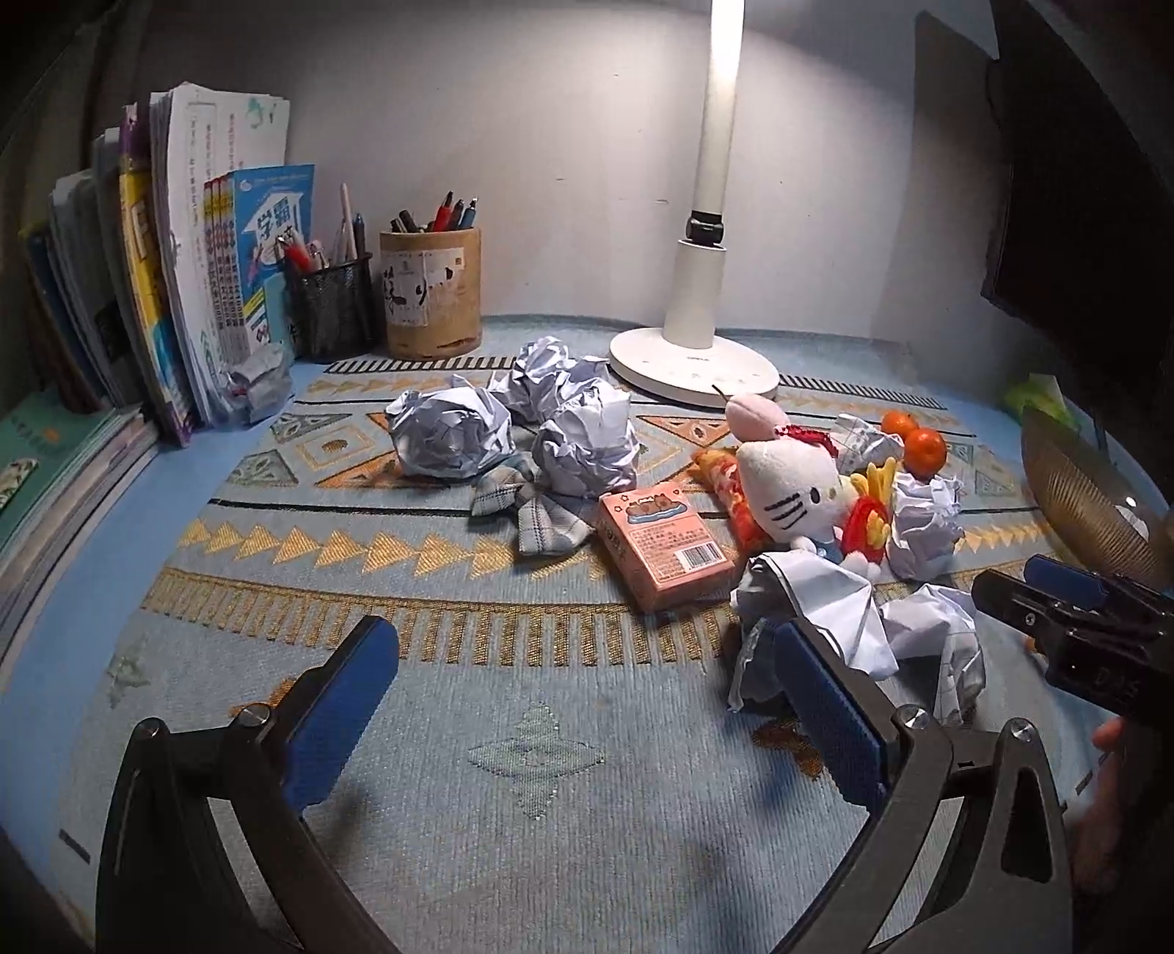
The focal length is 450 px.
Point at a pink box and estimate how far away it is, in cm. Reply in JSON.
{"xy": [665, 547], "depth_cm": 19.0}
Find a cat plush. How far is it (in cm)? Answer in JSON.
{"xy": [789, 490], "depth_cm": 17.5}
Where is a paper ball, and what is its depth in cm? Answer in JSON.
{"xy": [815, 595], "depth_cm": 12.9}
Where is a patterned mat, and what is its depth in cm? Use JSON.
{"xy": [456, 771], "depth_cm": 12.7}
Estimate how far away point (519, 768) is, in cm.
13.0
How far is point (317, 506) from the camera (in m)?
0.225
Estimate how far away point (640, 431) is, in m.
0.309
